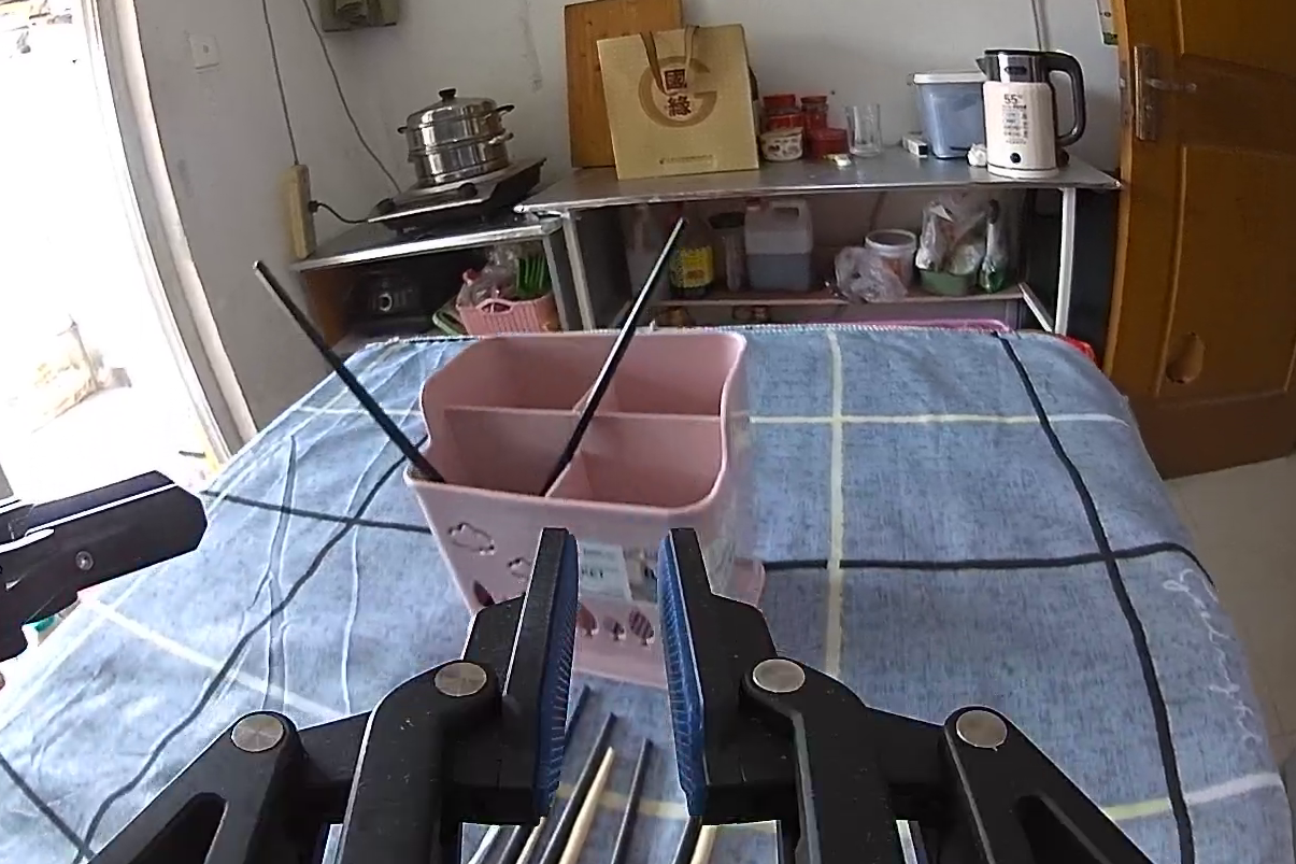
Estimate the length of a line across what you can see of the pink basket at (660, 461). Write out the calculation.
Real span ~ 16.8 cm
Edge pixels: (582, 333), (587, 671)
Span in the image = sqrt((587 - 582)**2 + (671 - 333)**2) = 338 px
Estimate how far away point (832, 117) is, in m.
1.430
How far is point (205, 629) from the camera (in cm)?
35.6
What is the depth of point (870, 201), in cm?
148.7
